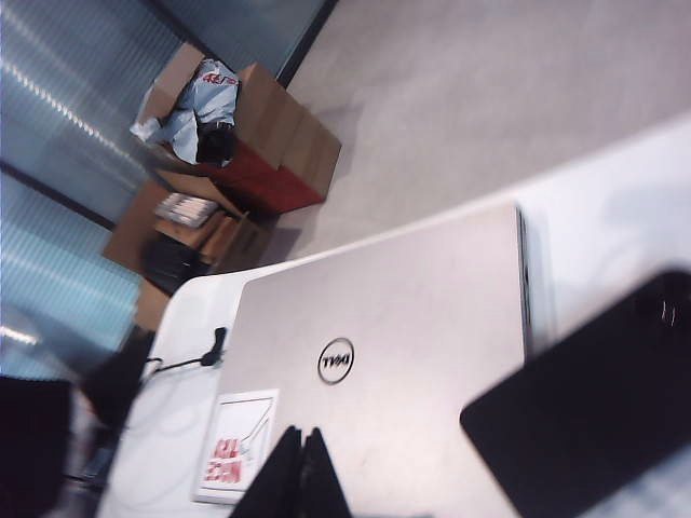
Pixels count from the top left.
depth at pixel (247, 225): 1.882 metres
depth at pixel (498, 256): 0.360 metres
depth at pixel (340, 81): 2.270 metres
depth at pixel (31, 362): 2.010 metres
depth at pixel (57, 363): 2.083 metres
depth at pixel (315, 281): 0.482 metres
